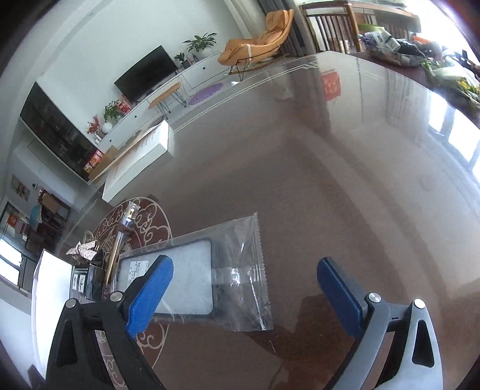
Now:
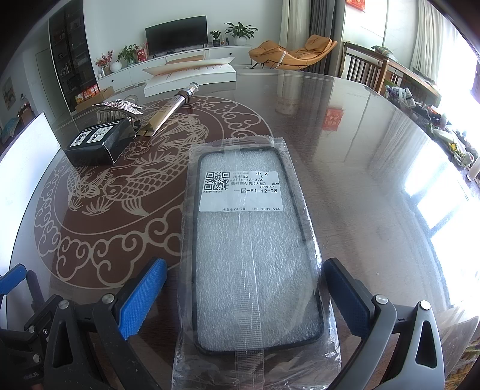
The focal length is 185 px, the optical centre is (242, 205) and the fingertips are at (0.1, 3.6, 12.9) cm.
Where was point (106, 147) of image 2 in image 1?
[88, 296]
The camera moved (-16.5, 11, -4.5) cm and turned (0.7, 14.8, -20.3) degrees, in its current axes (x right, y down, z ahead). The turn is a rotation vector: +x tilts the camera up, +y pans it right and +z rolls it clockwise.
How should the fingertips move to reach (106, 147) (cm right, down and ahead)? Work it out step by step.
Same point in image 1: (88, 296)
Lens distortion: too large to triangulate
Estimated depth ≈ 16.1 cm
Right of the camera ≈ -15.6 cm
Down from the camera ≈ -6.7 cm
From the fingertips = (right, down, depth) - fingertips = (-15.6, -6.7, 16.1) - (0.1, 3.6, 12.9) = (-15.7, -10.3, 3.2) cm
Is that point where the fingertips would close? no
